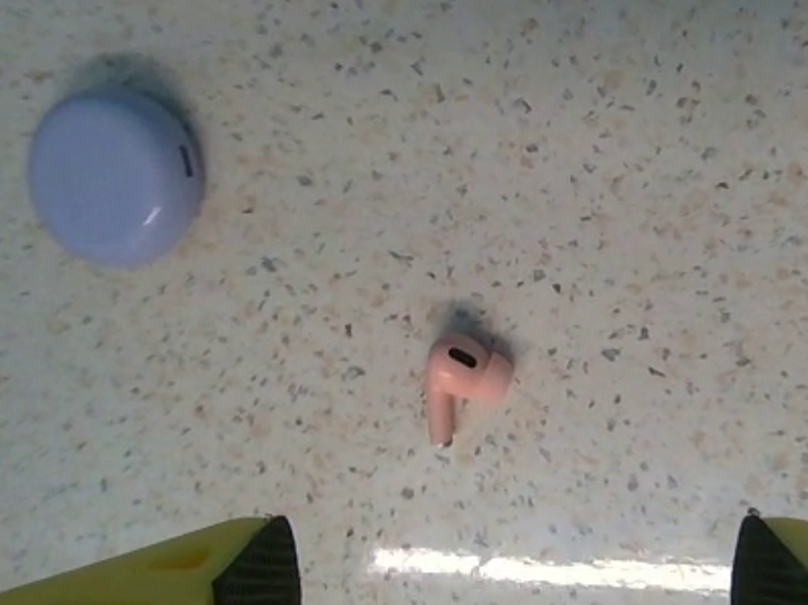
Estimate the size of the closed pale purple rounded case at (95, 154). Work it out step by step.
Real size ≈ 4.8 cm
Opposite edges: (50, 109), (179, 238)
Size in the image = √((179 - 50)² + (238 - 109)²) = 182 px
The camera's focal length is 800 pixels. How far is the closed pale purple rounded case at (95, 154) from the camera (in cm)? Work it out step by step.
Distance = focal length · real size / size in the image = 800 · 4.8 / 182 = 21.1 cm
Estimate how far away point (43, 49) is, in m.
0.232
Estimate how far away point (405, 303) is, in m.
0.212
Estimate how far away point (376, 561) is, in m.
0.227
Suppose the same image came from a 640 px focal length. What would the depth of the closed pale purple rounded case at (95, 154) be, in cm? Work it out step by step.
Distance = focal length · real size / size in the image = 640 · 4.8 / 182 = 16.9 cm
